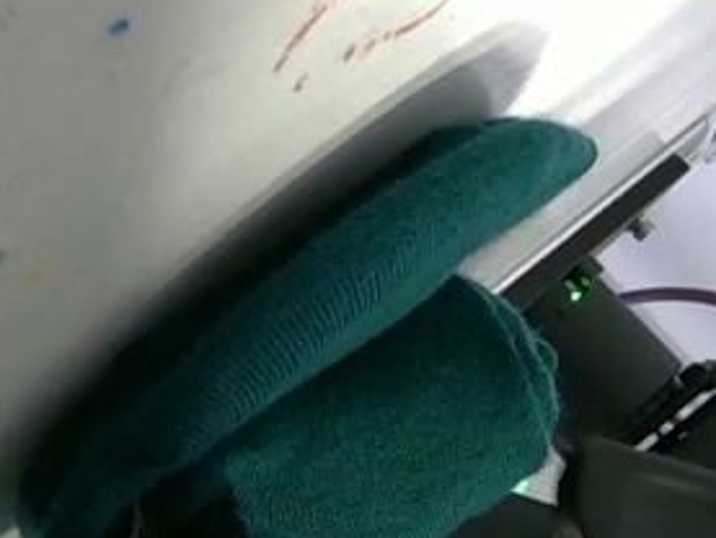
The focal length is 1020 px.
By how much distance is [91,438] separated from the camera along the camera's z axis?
0.12 metres

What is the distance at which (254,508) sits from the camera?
137 mm

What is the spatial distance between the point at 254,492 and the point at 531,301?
0.935ft

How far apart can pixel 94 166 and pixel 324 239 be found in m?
0.05

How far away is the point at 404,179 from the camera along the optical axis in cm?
12.4

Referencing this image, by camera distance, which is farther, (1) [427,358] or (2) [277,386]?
(1) [427,358]

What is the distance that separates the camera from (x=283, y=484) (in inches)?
5.48

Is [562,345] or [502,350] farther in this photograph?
[562,345]

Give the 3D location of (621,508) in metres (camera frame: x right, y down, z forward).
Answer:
(0.040, 0.037, 0.157)

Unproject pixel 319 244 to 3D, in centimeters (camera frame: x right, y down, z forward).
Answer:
(-0.5, -0.3, 11.8)

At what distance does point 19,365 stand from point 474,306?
8.2 cm

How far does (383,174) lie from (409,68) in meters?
0.03

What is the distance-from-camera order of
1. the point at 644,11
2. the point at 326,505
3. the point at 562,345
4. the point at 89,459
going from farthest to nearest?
the point at 562,345
the point at 644,11
the point at 326,505
the point at 89,459

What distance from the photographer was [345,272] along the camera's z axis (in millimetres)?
117

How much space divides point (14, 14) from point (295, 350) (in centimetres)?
7.3

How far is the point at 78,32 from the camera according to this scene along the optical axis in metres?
0.05

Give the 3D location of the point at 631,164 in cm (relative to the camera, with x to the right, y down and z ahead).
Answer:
(9.8, -3.7, 38.8)

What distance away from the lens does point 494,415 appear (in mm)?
153

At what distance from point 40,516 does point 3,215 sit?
0.221 ft

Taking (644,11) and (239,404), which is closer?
(239,404)

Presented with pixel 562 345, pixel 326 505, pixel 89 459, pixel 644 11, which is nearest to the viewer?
pixel 89 459

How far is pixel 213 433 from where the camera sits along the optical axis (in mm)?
114

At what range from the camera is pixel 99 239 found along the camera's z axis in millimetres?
78
